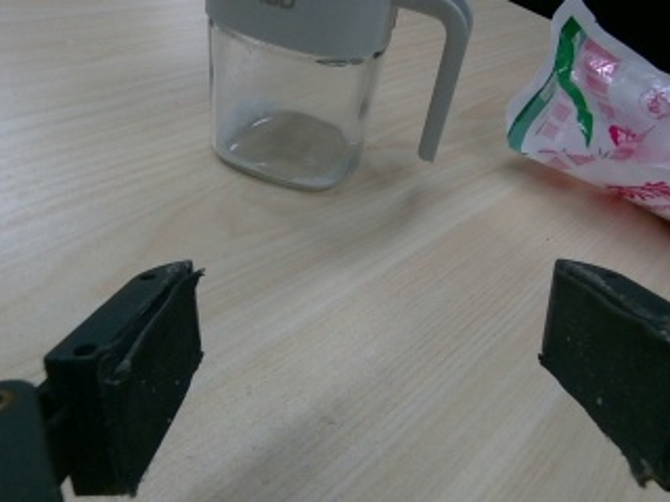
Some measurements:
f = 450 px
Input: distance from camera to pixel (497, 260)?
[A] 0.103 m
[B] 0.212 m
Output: B
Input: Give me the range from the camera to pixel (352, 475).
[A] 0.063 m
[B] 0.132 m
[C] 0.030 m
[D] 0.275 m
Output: B
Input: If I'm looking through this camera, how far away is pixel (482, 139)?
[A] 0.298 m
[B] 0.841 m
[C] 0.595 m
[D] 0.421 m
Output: A
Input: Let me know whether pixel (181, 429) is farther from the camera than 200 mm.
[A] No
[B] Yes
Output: A
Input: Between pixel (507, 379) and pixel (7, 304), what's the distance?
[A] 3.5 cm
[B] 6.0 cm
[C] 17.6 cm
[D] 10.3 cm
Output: C
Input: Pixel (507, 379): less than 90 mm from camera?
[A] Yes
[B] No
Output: B
